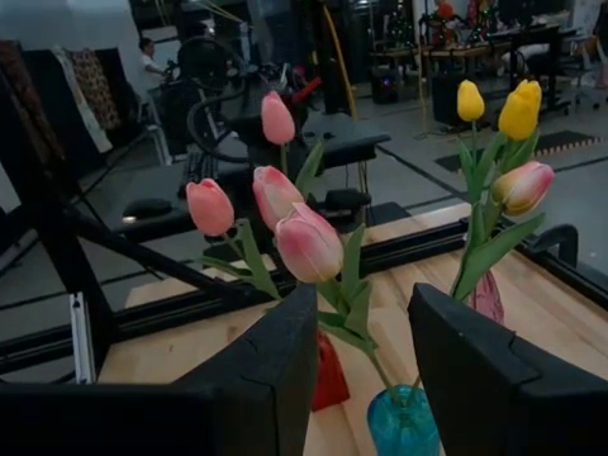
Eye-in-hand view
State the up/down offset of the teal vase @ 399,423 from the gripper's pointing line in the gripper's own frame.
down: 23.1 centimetres
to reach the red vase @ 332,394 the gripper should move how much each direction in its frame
left: 0.8 centimetres; down: 30.1 centimetres; forward: 29.3 centimetres
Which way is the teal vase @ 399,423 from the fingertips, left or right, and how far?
right: 5.1 centimetres
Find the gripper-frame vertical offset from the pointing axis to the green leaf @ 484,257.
down: 7.3 centimetres
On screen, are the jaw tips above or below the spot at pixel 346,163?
below
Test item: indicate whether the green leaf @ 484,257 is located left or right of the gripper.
right
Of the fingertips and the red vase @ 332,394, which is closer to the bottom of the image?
the red vase @ 332,394
